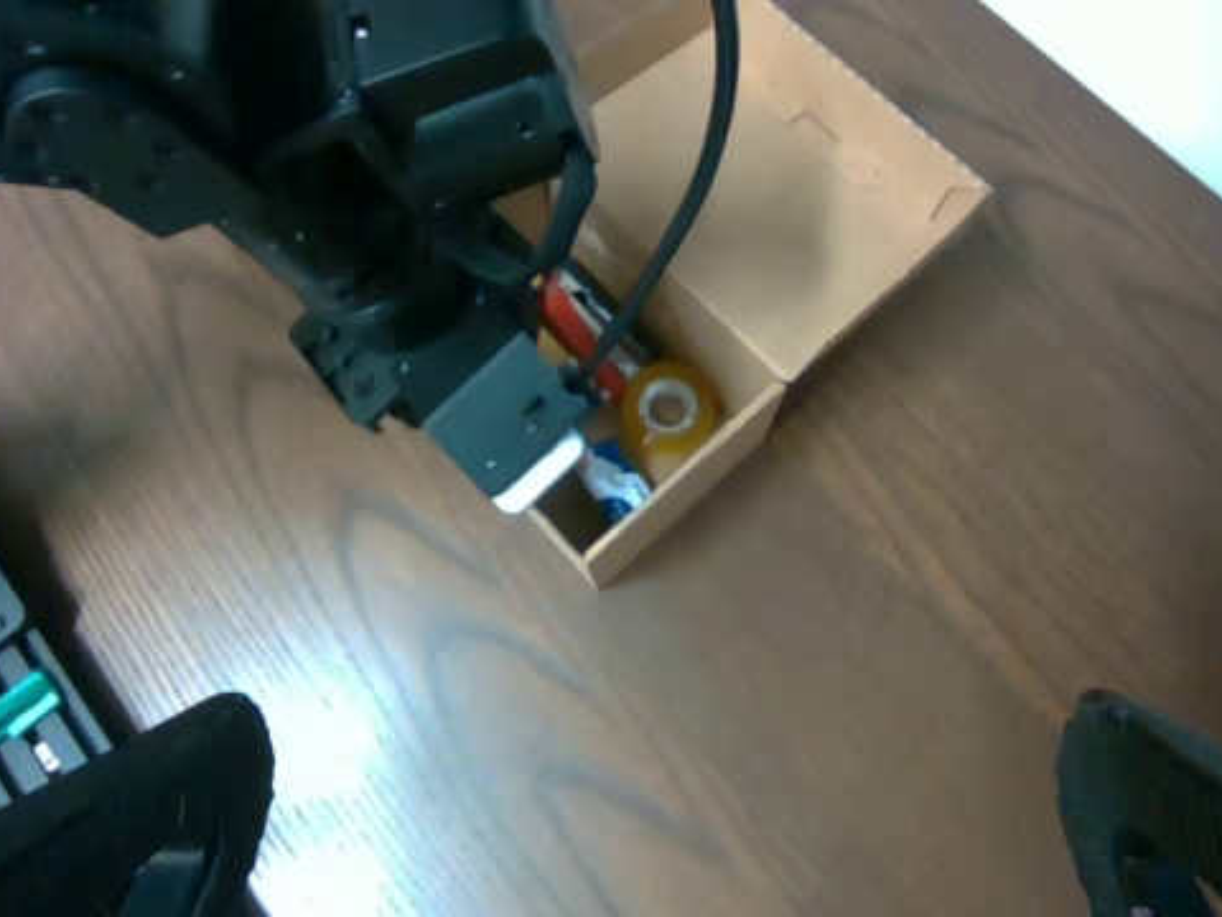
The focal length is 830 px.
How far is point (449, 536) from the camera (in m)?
0.49
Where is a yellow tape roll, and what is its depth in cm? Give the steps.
Location: (668, 406)
Endpoints: (626, 453), (701, 377)
Apparent size = √((701 - 626)² + (453 - 377)²) = 107 px
True size ≈ 6.4 cm
Depth = focal length × true size / apparent size = 830 × 6.4 / 107 = 49.6 cm
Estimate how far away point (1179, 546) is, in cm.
48.8
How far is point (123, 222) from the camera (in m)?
0.55
